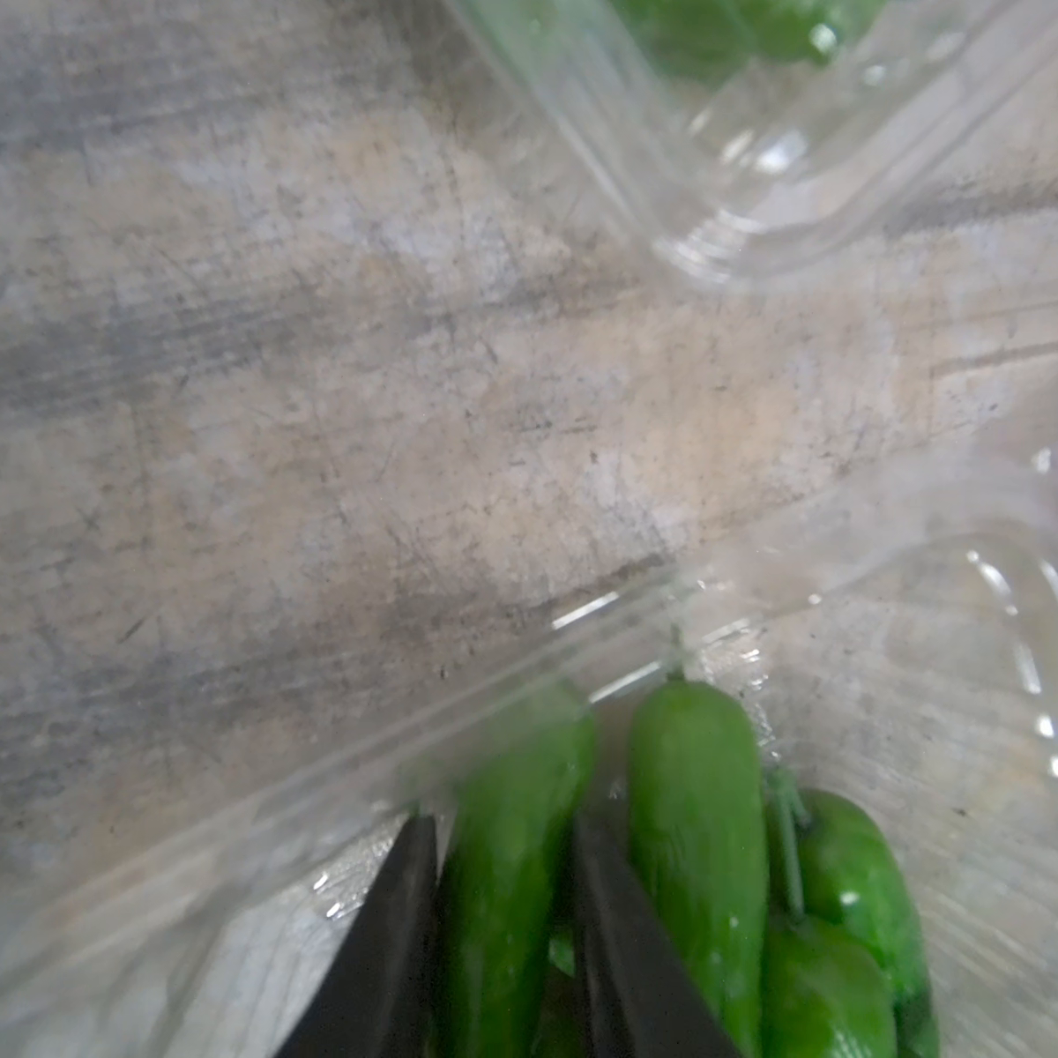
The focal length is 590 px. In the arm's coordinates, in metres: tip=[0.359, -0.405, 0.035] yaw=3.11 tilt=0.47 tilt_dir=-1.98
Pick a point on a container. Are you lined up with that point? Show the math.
Container: at (1029, 641)
Spot straight below the gripper: (507, 852)
Offset right in the image: about 0.122 m
Offset up in the image: about 0.022 m
Image right, in the arm's axes = (cos(yaw), sin(yaw)) = (cos(3.11), sin(3.11)) = (-1.000, 0.032)
Image up, in the arm's axes = (-sin(yaw), cos(yaw)) = (-0.032, -1.000)
Move = offset right * image right + offset up * image up = 0.122 * (-1.000, 0.032) + 0.022 * (-0.032, -1.000) = (-0.123, -0.018) m
Goal = tip + move = (0.359, -0.405) + (-0.123, -0.018) = (0.236, -0.423) m
Length of the move = sqrt((-0.123)^2 + (-0.018)^2) = 0.124 m
Lined up (within 0.02 m)? 0.124 >= 0.02, so no
